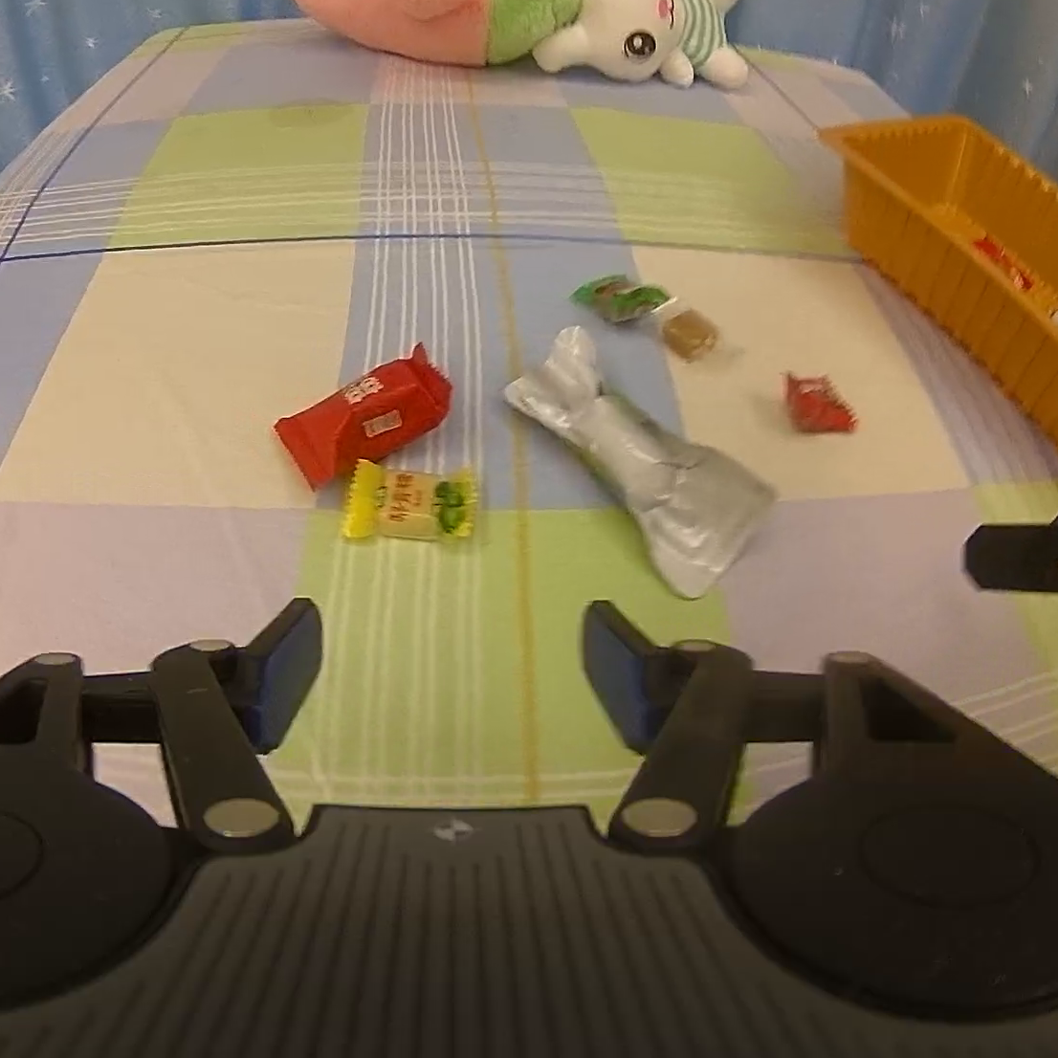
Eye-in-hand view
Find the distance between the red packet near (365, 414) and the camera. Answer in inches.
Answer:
10.1
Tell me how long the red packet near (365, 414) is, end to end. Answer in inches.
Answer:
2.6
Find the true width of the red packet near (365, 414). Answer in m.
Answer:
0.031
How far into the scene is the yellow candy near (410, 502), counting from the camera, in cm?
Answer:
25.0
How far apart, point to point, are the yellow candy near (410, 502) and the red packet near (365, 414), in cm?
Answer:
3.6
